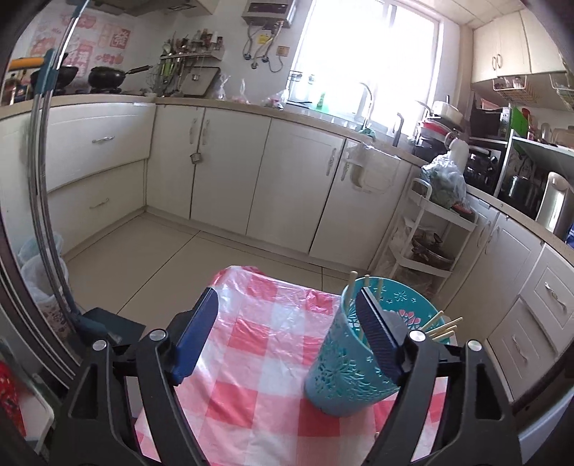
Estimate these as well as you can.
**Give me the direct distance from the surface at <448, 86> to the surface at <307, 275>.**
Somewhere around 1784 mm.

**What is the distance between the camera and the surface at <170, 332>?**
Approximately 75 mm.

**Which is at less depth: the surface at <300, 418> or the surface at <293, 355>?**
The surface at <300, 418>, I think.

**Based on this photo, what's the distance between the surface at <293, 355> and the surface at <285, 150>?**
924 mm

**The surface at <300, 418> and the surface at <151, 253>: distance?**
The distance is about 1060 mm.

**So how far away from us is the surface at <151, 253> in this picture?**
Around 983 mm.

